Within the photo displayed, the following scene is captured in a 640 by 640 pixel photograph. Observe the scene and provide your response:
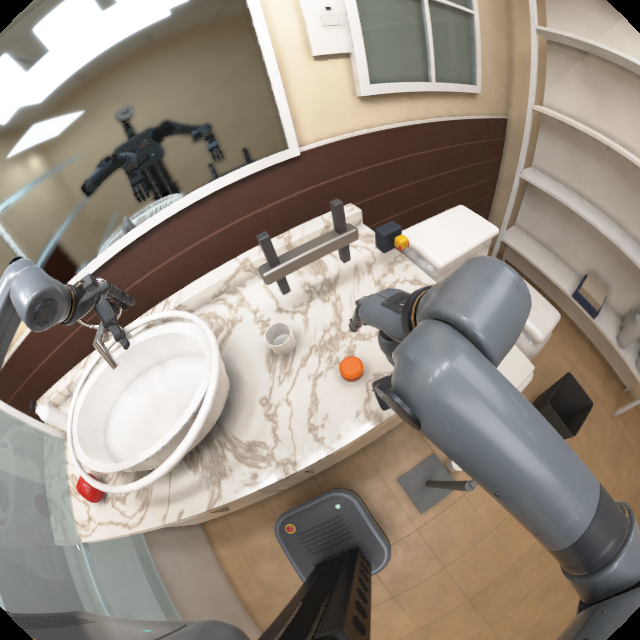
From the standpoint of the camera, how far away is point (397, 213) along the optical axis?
1244mm

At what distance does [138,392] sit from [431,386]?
805 mm

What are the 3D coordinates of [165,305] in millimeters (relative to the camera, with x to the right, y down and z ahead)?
(-522, -49, 768)

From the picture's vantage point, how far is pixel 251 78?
0.518 m

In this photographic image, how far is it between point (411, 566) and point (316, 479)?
0.718 meters

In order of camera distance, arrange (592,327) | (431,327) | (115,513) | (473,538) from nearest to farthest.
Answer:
(431,327)
(115,513)
(473,538)
(592,327)

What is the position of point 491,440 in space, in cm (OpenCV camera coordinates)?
(9.6, 6.7, 11.2)

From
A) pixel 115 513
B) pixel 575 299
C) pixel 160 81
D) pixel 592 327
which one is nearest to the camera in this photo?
pixel 160 81

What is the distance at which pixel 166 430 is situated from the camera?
546 mm

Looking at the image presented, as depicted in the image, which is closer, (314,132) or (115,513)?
(115,513)

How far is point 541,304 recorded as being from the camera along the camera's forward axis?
108.5 centimetres

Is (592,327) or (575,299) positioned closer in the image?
(575,299)

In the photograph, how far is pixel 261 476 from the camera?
0.483m

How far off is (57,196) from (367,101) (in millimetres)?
1138

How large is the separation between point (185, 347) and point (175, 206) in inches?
18.25

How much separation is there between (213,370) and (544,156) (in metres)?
2.000

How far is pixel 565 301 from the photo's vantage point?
51.27 inches

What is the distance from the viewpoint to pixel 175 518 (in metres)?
0.432

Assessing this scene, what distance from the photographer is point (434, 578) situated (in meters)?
0.738

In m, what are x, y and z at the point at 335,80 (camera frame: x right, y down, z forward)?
(0.055, -0.846, 0.636)

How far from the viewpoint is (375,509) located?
1.042 meters

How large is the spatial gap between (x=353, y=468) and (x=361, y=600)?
833 mm

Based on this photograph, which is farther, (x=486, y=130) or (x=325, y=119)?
(x=486, y=130)
